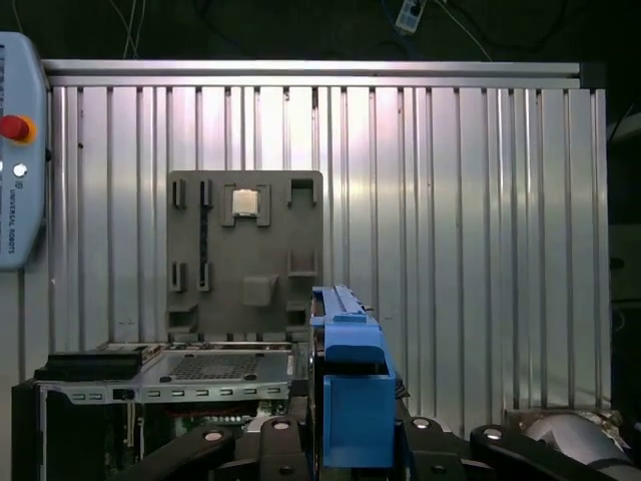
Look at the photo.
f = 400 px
Q: For my lab report, what is the width of the holder?
A: 21 centimeters
Q: How far does the camera sit from the holder?
A: 53 centimeters
Q: I'm wondering how far the case at column 151, row 376 is from the disk at column 351, row 392.
A: 33 centimeters
